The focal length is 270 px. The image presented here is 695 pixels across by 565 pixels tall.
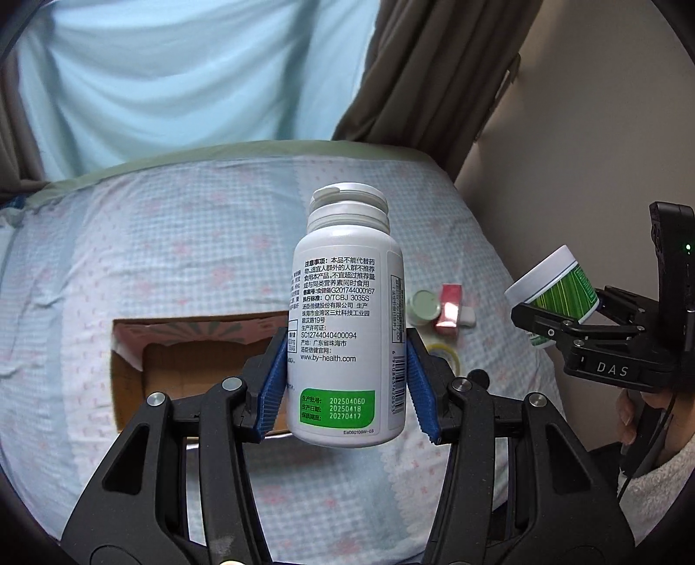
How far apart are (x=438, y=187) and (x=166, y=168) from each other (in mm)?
788

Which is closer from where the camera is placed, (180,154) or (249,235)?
(249,235)

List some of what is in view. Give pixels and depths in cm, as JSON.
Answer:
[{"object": "white bottle", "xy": [348, 330], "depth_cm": 8.7}, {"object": "red carton", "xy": [451, 311], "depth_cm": 50.6}, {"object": "pale-lidded jar", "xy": [424, 307], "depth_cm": 50.4}, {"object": "open box", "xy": [183, 370], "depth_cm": 36.4}]

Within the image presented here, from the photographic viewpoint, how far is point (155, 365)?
0.35 meters

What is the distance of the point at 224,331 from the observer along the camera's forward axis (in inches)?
14.71

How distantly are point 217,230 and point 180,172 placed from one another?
0.23m

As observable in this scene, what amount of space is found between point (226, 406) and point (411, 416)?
45.3cm

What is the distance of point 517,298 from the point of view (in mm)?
176

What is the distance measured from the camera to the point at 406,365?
9.6 cm

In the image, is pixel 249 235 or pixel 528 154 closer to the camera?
pixel 249 235

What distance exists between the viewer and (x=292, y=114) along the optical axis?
33.50 inches

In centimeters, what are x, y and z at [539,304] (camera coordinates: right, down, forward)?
(14.5, 2.8, 16.3)

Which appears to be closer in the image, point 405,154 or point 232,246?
point 232,246

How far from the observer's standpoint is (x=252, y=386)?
2.96 inches

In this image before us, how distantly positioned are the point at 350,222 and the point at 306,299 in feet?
0.11

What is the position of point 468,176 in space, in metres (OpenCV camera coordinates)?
(0.472, -0.351, 0.926)

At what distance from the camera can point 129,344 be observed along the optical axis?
0.31 meters

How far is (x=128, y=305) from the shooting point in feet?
1.26
